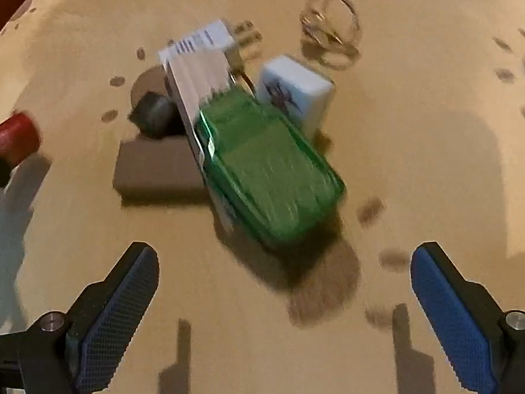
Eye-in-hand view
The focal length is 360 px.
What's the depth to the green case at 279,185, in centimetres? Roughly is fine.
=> 14 centimetres
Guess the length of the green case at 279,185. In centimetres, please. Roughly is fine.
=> 6 centimetres
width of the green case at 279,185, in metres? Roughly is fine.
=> 0.04 metres
